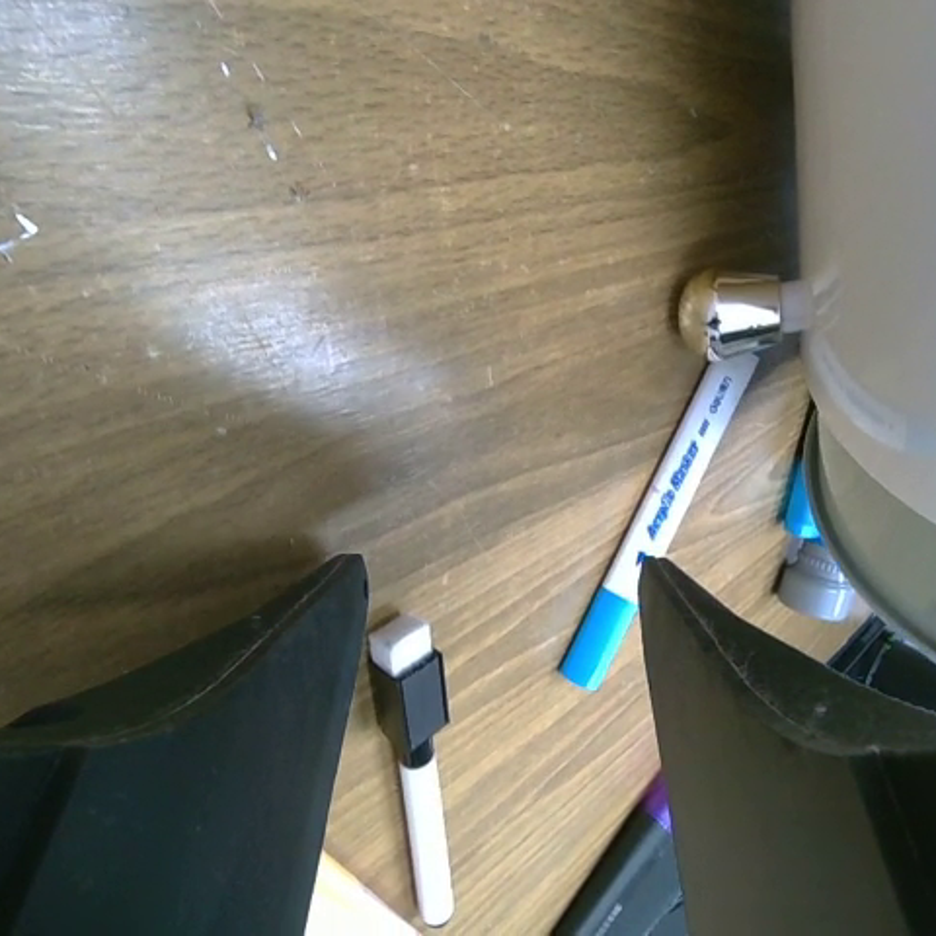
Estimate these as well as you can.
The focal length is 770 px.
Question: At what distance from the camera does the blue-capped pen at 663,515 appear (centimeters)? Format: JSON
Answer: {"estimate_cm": 23.5}

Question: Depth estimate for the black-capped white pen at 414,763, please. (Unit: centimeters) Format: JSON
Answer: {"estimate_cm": 18.3}

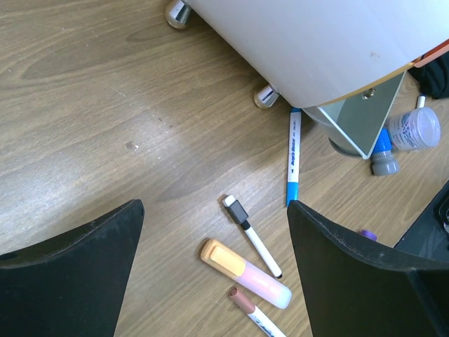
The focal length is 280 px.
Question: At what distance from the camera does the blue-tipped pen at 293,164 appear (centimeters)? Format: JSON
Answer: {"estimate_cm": 32.8}

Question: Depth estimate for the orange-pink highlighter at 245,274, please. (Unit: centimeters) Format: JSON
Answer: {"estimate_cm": 27.7}

